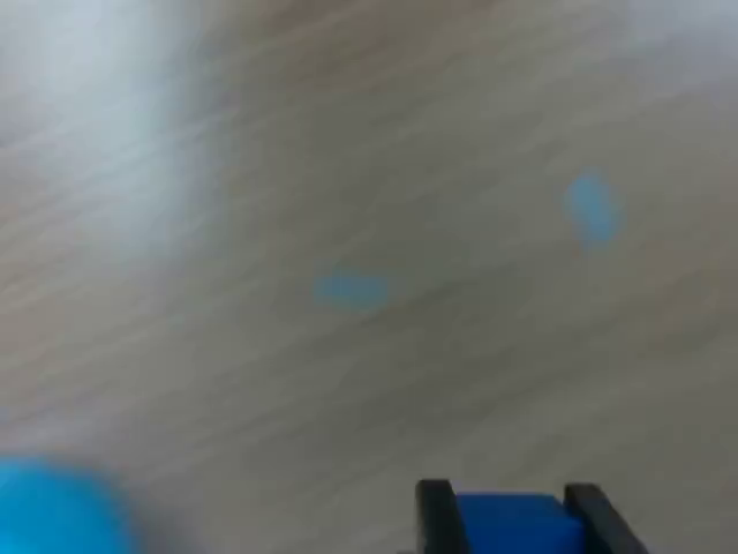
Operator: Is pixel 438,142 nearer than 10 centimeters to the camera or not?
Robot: no
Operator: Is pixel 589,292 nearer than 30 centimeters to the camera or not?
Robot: yes
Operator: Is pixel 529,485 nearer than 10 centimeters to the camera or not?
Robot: no
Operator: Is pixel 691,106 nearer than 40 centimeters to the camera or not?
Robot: yes
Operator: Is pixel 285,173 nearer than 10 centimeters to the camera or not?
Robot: no
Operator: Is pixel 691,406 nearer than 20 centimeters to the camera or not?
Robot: no
